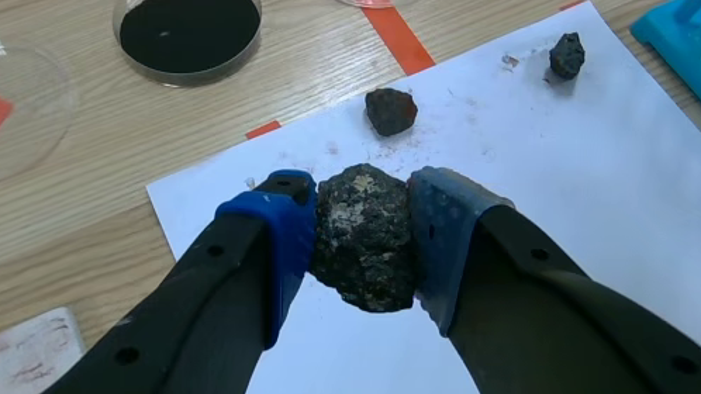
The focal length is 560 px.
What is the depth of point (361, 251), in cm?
12.9
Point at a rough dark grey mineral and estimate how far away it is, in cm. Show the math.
Location: (363, 256)
Endpoints: (363, 165), (363, 308)
Apparent size = 308 - 165 = 143 px
Physical size ≈ 3.6 cm
Depth = focal length × physical size / apparent size = 560 × 3.6 / 143 = 14.1 cm
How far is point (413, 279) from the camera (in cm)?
13.5
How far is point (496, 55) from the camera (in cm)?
32.7
